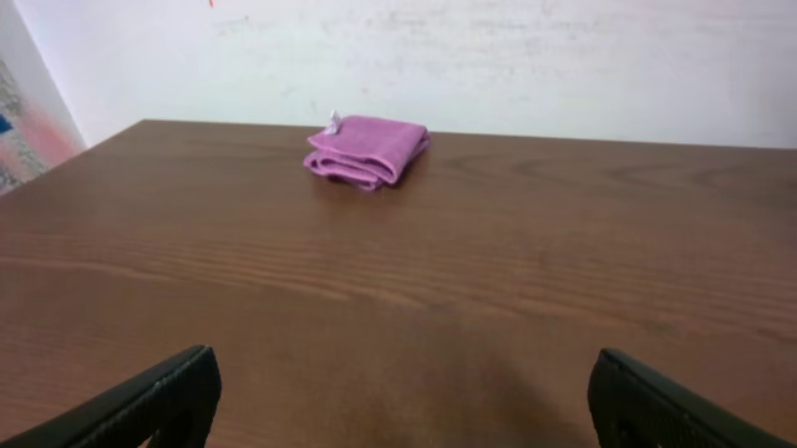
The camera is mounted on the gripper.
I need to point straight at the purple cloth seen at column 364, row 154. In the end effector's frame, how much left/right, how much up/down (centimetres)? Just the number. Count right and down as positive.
-4.2, 5.7

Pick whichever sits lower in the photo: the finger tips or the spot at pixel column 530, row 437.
the spot at pixel column 530, row 437

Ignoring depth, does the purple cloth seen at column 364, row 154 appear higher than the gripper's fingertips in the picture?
yes

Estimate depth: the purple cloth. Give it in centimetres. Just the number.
45.2

